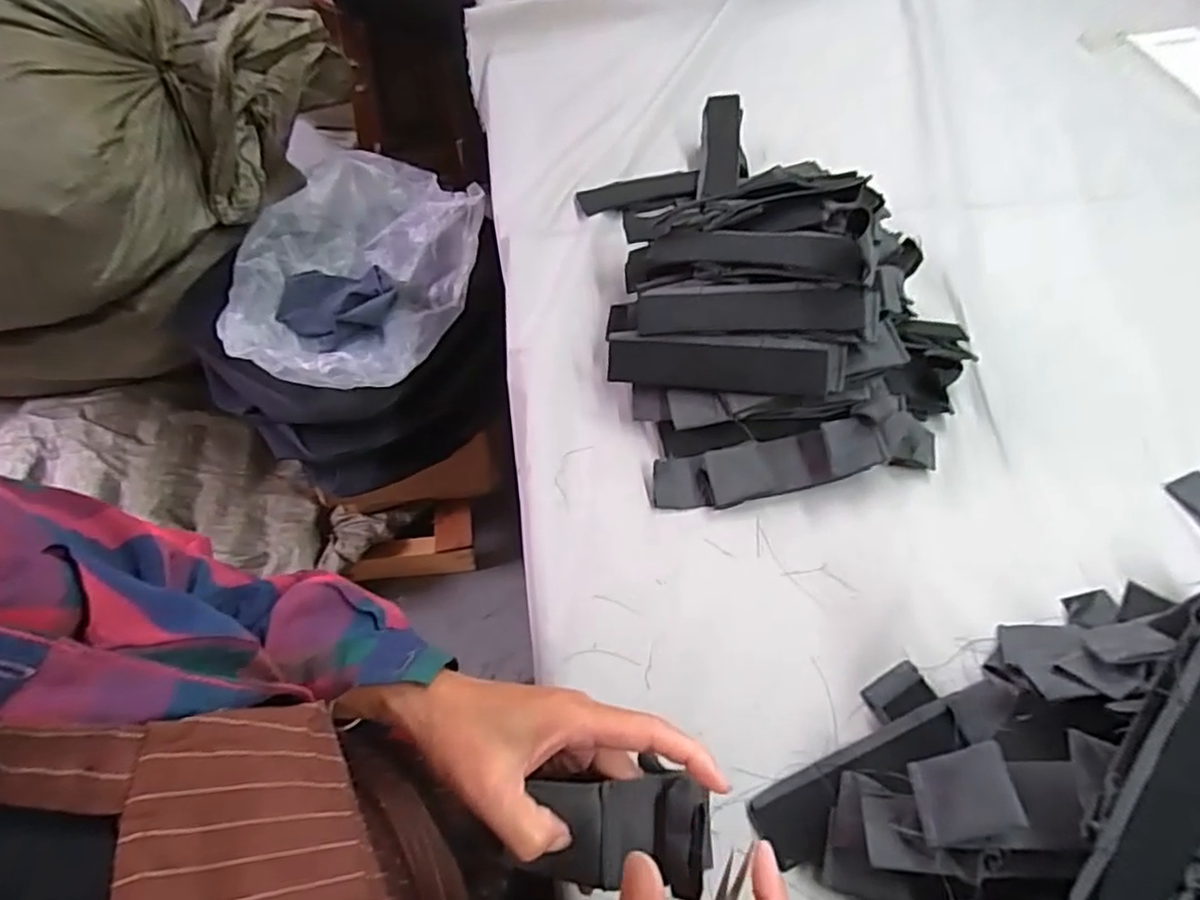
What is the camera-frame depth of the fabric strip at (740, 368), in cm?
56.7
